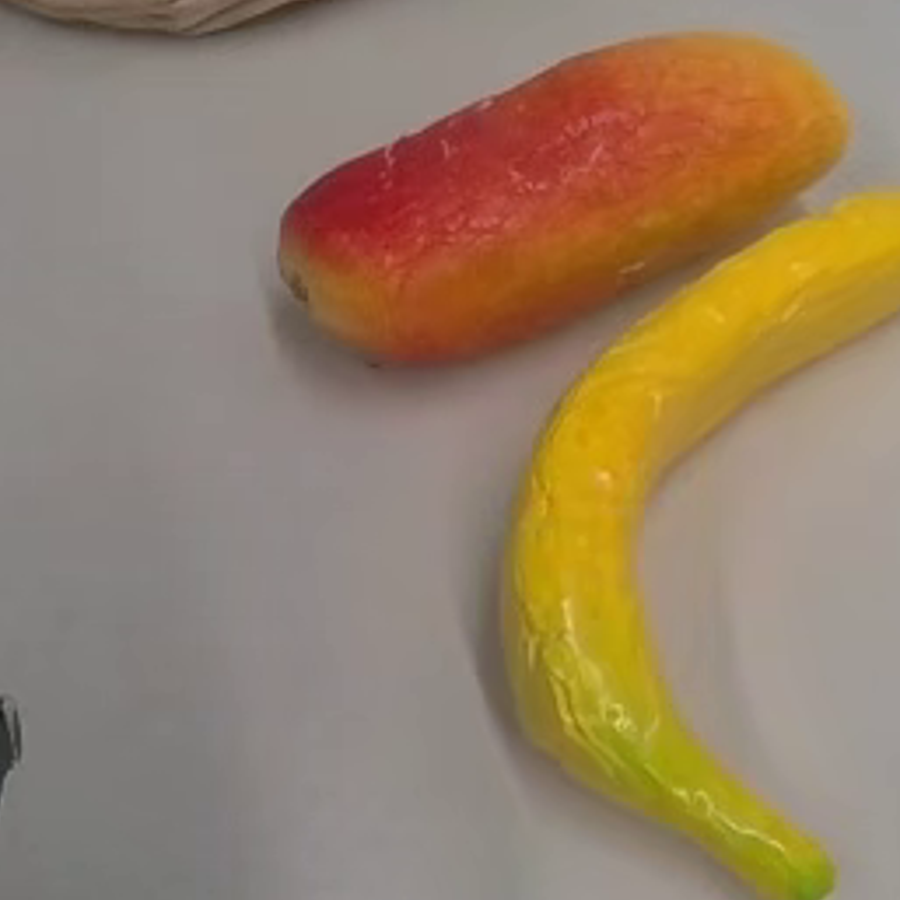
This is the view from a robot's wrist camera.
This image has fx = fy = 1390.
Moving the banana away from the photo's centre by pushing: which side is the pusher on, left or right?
left
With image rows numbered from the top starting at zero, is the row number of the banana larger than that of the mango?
yes
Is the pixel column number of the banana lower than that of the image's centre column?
no
